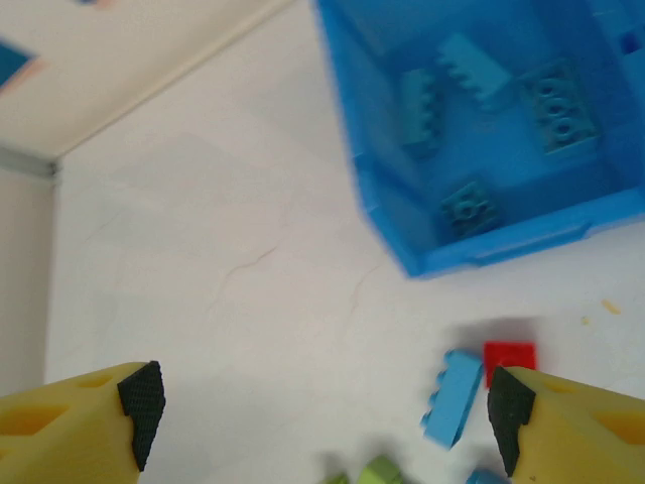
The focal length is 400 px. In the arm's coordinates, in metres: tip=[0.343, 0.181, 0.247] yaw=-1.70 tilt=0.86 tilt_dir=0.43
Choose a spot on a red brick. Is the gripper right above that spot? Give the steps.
Red brick: at (509, 357)
Going straight down, the gripper lands at: (487, 354)
Gap right in the image ≈ 0.013 m
Gap up in the image ≈ -0.002 m
Image right, in the arm's axes = (cos(yaw), sin(yaw)) = (cos(-1.70), sin(-1.70)) = (-0.129, -0.992)
Image up, in the arm's axes = (-sin(yaw), cos(yaw)) = (0.992, -0.129)
Move = gap right × image right + gap up × image up = 0.013 × (-0.129, -0.992) + (-0.002) × (0.992, -0.129) = (-0.004, -0.013) m
Goal = tip + move = (0.343, 0.181) + (-0.004, -0.013) = (0.339, 0.168) m
Length of the move = √((-0.004)² + (-0.013)²) = 0.014 m
Lined up (within 0.02 m)? 0.014 < 0.02, so yes
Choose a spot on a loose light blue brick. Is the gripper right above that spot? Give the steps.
Loose light blue brick: at (454, 394)
Going straight down, the gripper lands at: (487, 354)
Gap right in the image ≈ -0.023 m
Gap up in the image ≈ -0.027 m
Image right, in the arm's axes = (cos(yaw), sin(yaw)) = (cos(-1.70), sin(-1.70)) = (-0.129, -0.992)
Image up, in the arm's axes = (-sin(yaw), cos(yaw)) = (0.992, -0.129)
Move = gap right × image right + gap up × image up = -0.023 × (-0.129, -0.992) + (-0.027) × (0.992, -0.129) = (-0.024, 0.026) m
Goal = tip + move = (0.343, 0.181) + (-0.024, 0.026) = (0.319, 0.207) m
Length of the move = √((-0.024)² + 0.026²) = 0.035 m
Lined up (within 0.02 m)? 0.035 ≥ 0.02, so no
